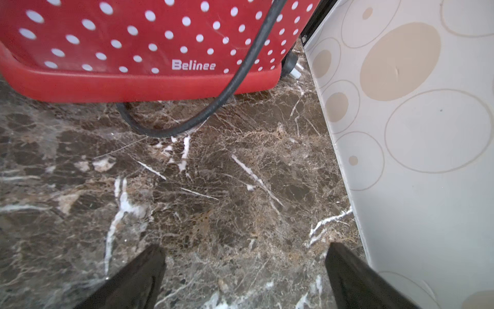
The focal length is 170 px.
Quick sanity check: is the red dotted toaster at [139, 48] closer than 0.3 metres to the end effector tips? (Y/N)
Y
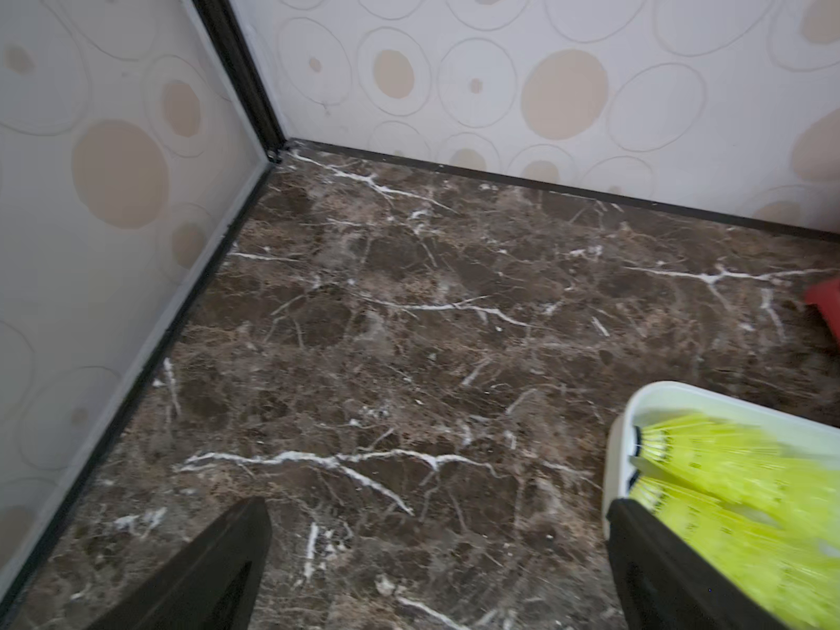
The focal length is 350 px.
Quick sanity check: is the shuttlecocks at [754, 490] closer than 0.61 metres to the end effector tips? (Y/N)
Y
